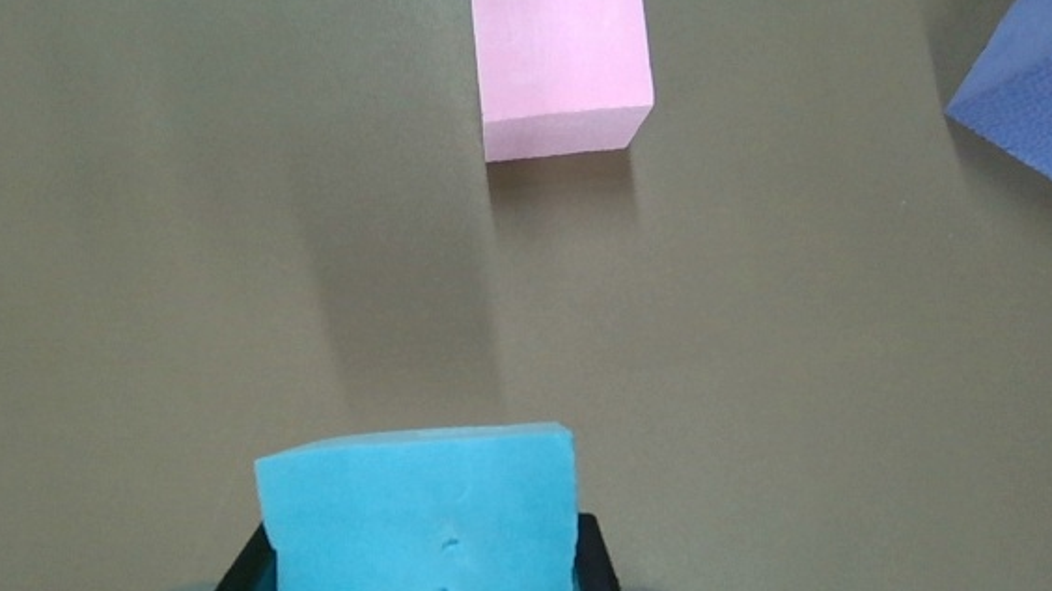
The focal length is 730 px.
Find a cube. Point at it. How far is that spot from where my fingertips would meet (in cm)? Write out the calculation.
Where the fingertips would meet: pixel (430, 573), depth: about 16.4 cm
Cube: pixel (558, 8), depth: about 24.9 cm
Ahead = object depth - fingertip depth = 24.9 - 16.4 = 8.5 cm
Right of the fingertips: about 3.9 cm
Down from the fingertips: about -16.3 cm
Distance = sqrt(ahead^2 + right^2 + down^2) = sqrt(8.5^2 + 3.9^2 + (-16.3)^2) = 18.8 cm
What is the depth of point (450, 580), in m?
0.13
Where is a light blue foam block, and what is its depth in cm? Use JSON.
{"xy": [426, 543], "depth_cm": 13.5}
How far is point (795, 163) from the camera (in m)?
0.30
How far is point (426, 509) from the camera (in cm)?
13.5
